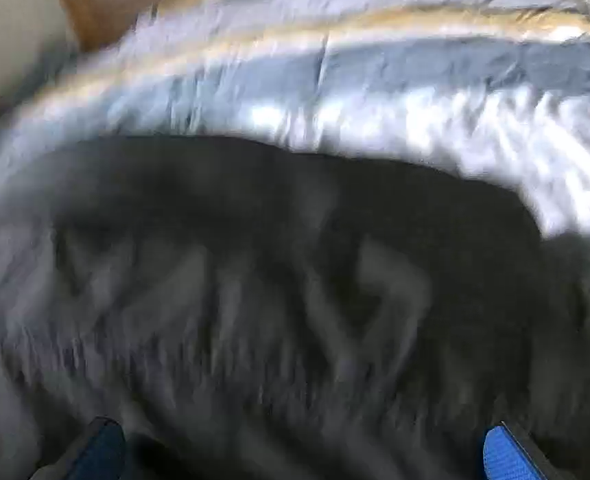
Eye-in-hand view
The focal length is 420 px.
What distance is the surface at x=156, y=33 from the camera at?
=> The depth is 116.6 centimeters.
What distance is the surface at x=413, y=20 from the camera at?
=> The depth is 89.4 centimeters.
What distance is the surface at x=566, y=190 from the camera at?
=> The depth is 31.5 centimeters.
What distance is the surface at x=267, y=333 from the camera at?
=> The depth is 12.3 centimeters.
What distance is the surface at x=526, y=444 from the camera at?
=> The depth is 8.3 centimeters.
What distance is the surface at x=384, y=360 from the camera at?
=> The depth is 11.9 centimeters.
